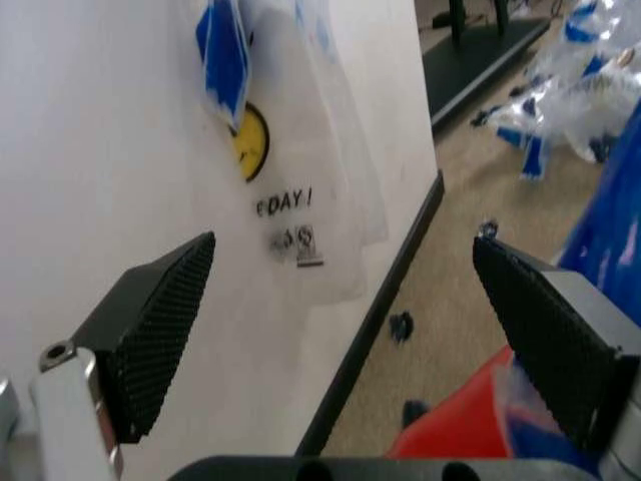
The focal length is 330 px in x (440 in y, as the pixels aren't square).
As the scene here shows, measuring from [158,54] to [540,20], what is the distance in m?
1.41

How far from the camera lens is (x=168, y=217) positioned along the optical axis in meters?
0.33

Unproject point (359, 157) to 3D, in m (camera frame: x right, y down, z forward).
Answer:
(0.050, -0.079, 0.400)

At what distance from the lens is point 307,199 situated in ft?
1.26

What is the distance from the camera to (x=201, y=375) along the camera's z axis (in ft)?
1.22

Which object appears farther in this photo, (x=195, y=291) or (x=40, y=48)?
(x=40, y=48)

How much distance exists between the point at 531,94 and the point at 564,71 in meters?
0.08

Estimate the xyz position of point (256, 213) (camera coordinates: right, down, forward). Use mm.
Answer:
(-77, -28, 406)

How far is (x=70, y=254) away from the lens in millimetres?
272

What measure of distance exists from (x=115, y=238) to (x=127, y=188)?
37 mm

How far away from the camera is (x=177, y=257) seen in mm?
103

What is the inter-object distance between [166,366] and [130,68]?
284mm

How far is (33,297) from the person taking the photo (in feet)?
0.84

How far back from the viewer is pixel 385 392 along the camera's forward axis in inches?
22.37

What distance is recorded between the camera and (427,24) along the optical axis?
1.97 m

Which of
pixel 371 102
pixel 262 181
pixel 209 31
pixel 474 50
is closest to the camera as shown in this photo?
pixel 209 31

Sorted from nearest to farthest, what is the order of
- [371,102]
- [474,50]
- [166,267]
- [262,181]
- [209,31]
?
1. [166,267]
2. [209,31]
3. [262,181]
4. [371,102]
5. [474,50]

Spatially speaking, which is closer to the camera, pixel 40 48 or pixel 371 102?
pixel 40 48

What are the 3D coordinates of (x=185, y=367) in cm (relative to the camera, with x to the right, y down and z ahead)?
(-14.6, 10.2, 35.6)

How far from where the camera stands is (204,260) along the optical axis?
0.385 ft

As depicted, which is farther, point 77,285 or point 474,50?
point 474,50

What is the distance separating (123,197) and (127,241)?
0.100ft

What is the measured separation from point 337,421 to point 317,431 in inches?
1.81
